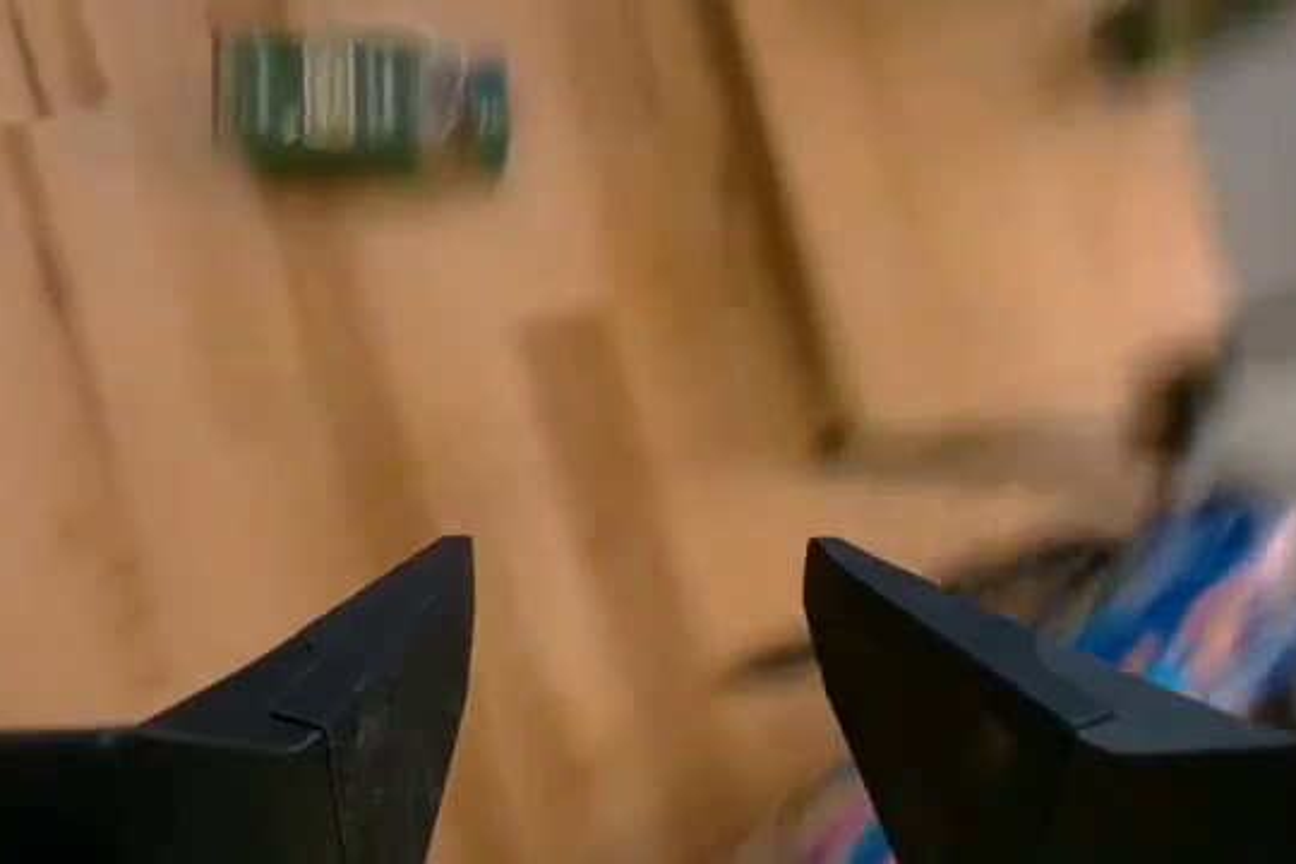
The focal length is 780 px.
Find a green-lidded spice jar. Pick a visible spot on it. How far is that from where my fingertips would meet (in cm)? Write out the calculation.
Where the fingertips would meet: pixel (646, 569), depth ~ 10.9 cm
Green-lidded spice jar: pixel (346, 104), depth ~ 28.2 cm
Forward = object depth - fingertip depth = 28.2 - 10.9 = 17.3 cm
Right of the fingertips ~ -9.2 cm
Down from the fingertips ~ -13.9 cm
Straight-line distance = sqrt(forward**2 + right**2 + down**2) = sqrt(17.3**2 + (-9.2)**2 + (-13.9)**2) = 24.0 cm
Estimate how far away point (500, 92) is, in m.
0.300
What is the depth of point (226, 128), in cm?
27.6
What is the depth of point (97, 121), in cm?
30.6
